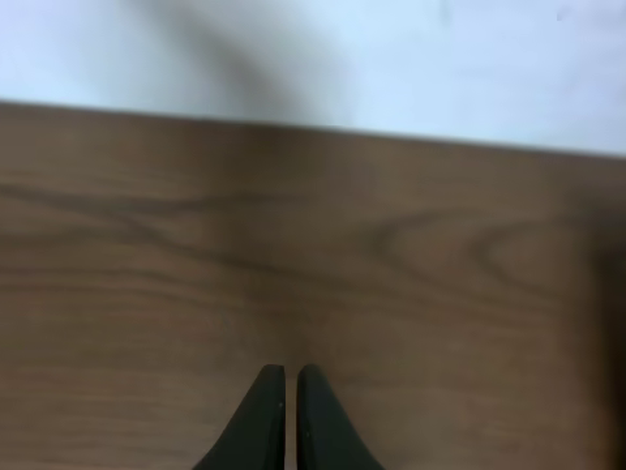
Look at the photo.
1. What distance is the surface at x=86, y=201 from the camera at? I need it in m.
I'd estimate 0.333 meters.
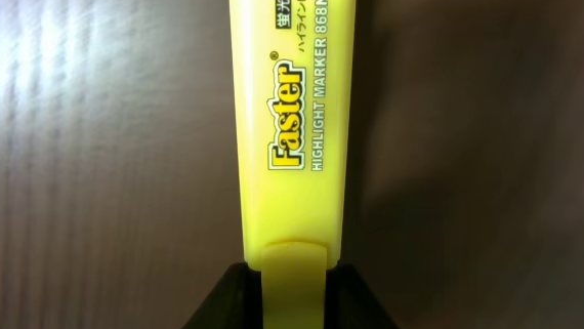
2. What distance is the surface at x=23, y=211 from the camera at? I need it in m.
I'd estimate 0.100 meters.
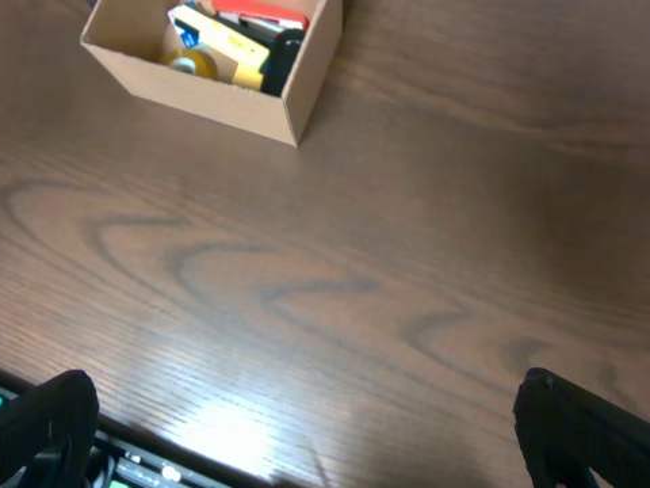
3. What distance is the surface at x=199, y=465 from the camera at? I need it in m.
I'd estimate 0.393 meters.
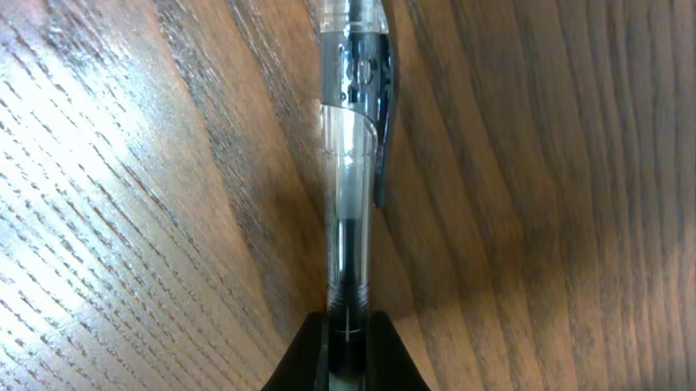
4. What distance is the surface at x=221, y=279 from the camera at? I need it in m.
I'd estimate 0.088 meters.
